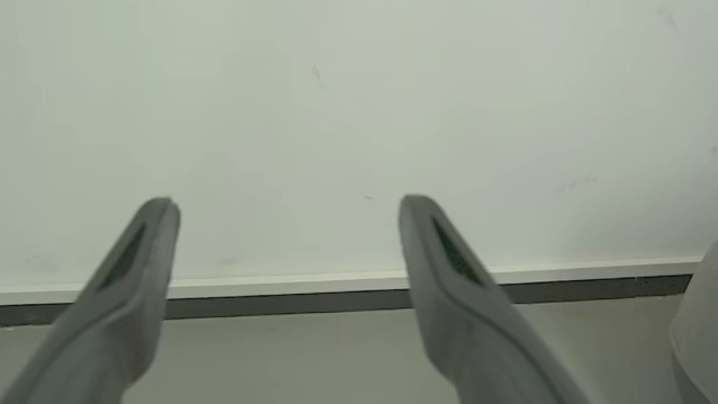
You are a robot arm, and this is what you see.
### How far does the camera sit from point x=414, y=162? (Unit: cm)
It's roughly 73.4 centimeters from the lens.

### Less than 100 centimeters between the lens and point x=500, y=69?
yes

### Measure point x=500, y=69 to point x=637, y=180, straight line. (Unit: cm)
Just about 28.1 centimeters.

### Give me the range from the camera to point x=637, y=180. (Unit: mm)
818 millimeters from the camera.

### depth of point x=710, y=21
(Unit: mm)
710 millimeters or so.

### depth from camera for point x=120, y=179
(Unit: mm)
Estimated at 664 millimeters.

